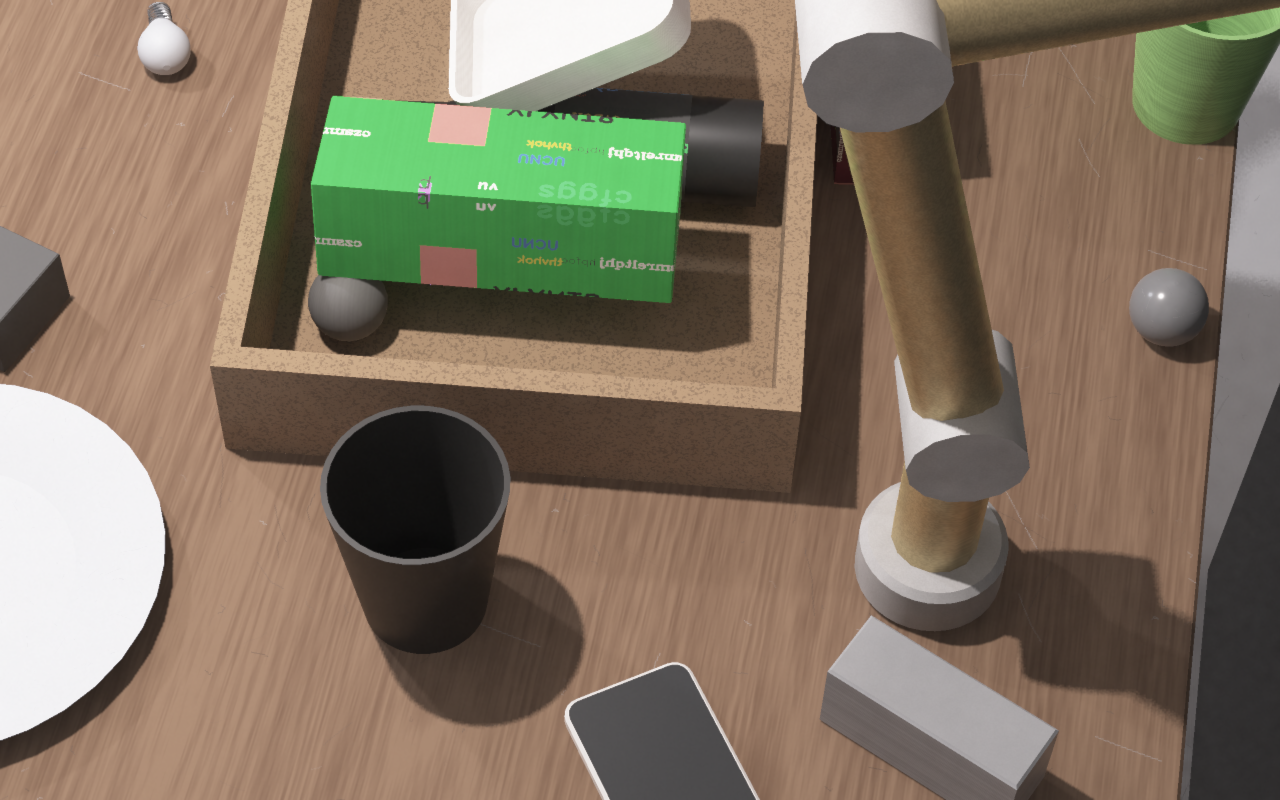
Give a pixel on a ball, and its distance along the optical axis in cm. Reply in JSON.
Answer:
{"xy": [347, 306], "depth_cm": 139.8}

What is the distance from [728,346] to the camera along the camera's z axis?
1.434m

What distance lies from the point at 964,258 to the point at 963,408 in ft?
0.333

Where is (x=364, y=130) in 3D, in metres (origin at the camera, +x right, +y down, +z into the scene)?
(-0.145, -0.142, 1.384)

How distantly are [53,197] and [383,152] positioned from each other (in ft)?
0.752

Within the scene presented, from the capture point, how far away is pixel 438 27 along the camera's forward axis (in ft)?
5.131

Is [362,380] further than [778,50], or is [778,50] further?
[778,50]

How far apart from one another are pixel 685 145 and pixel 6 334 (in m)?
0.381

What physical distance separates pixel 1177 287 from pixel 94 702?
0.609 m

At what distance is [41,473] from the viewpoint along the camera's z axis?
137.1 centimetres

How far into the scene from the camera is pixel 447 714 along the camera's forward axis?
1304 mm

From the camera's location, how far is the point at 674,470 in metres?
1.375

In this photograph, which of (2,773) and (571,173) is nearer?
(2,773)

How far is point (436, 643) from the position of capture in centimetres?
131.3

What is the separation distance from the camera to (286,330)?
1.433 m

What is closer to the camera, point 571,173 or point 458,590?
point 458,590

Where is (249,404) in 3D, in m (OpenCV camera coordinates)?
(-0.202, 0.002, 1.356)

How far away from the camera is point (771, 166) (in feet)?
4.947

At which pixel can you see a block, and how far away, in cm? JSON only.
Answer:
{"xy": [934, 719], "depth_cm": 125.0}
